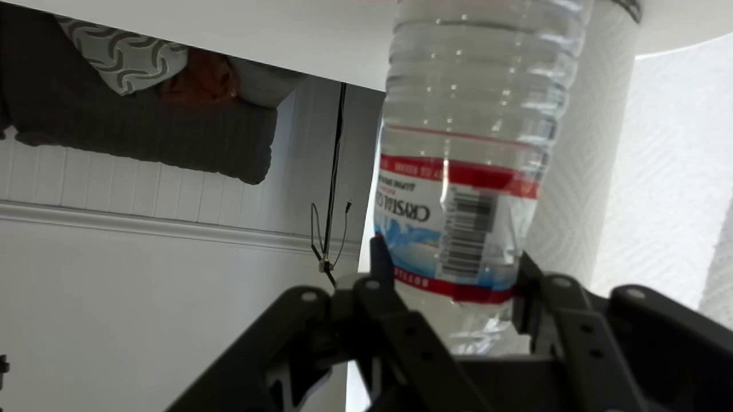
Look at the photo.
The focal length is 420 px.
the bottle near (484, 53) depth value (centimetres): 12.0
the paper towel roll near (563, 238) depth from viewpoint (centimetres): 22.9
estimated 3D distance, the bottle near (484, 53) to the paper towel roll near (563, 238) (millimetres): 144
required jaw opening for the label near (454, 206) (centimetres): 4.7
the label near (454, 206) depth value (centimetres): 12.6
